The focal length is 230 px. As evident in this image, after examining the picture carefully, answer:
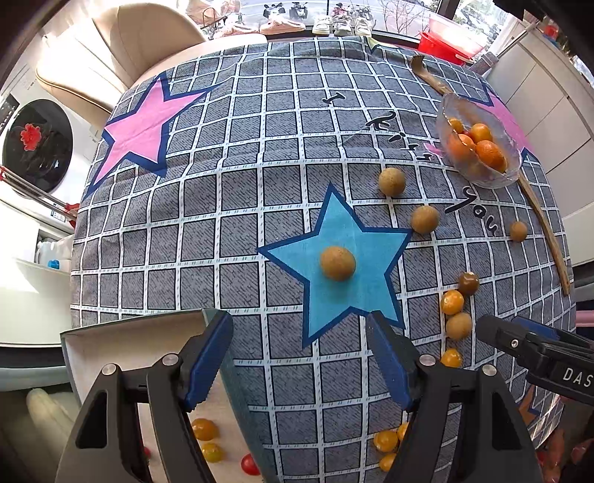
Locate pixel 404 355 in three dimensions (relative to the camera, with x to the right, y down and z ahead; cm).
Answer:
(4.2, 4.1, 7.9)

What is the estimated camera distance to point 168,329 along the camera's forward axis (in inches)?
6.81

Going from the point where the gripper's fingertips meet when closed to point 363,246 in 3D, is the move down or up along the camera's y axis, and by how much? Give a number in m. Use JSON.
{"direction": "up", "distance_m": 0.041}

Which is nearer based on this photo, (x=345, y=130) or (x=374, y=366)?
(x=374, y=366)

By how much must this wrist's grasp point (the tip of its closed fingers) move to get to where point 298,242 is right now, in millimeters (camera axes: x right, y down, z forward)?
(0, -44, 62)

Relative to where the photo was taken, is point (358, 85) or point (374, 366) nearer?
point (374, 366)

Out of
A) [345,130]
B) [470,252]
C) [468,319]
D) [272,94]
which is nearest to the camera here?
[468,319]

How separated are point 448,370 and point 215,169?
0.23 meters

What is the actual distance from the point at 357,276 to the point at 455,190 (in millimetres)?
149

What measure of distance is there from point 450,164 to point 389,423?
28.0 centimetres

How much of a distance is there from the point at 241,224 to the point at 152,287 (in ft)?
0.35

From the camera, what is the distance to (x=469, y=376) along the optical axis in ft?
0.20

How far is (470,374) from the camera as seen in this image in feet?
0.20

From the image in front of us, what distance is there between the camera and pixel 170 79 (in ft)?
0.82

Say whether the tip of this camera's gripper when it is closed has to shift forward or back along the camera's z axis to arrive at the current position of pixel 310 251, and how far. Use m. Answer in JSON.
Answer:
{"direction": "forward", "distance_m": 0.060}

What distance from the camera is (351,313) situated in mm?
178

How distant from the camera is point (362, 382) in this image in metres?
0.16

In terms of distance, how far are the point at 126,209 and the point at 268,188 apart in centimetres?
16.6

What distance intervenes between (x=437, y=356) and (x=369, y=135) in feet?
0.76

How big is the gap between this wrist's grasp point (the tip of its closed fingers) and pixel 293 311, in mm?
51

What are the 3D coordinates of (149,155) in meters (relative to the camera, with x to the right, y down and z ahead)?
(-0.181, -0.119, 0.217)

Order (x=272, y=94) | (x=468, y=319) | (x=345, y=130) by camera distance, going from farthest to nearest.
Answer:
(x=272, y=94)
(x=345, y=130)
(x=468, y=319)

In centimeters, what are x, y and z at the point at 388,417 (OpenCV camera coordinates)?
(8.0, 14.7, 15.5)

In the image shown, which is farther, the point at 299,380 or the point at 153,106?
the point at 153,106

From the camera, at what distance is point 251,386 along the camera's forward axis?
6.49 inches

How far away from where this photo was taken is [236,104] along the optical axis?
23.2 centimetres

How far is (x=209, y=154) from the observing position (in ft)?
0.70
